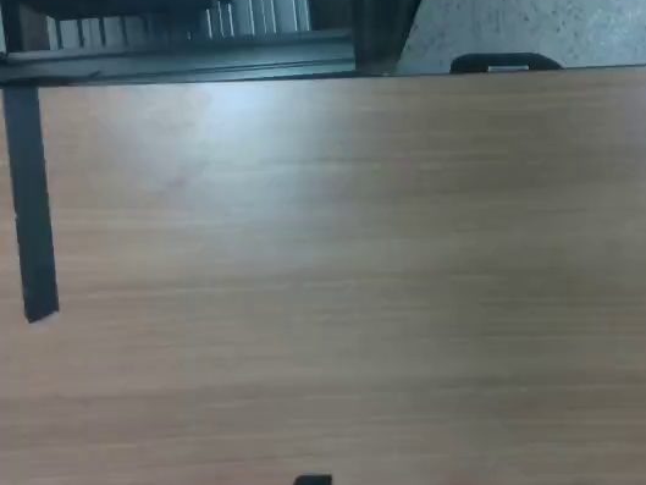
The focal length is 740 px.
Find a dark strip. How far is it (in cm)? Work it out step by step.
Position in the image: (32, 204)
Opposite edges: (19, 86), (42, 318)
Apparent size = √((42 − 19)² + (318 − 86)²) = 233 px
True size ≈ 15.6 cm
Depth = focal length × true size / apparent size = 740 × 15.6 / 233 = 49.5 cm
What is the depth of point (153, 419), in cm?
52.5
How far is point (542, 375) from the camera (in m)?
0.53
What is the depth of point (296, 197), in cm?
51.2
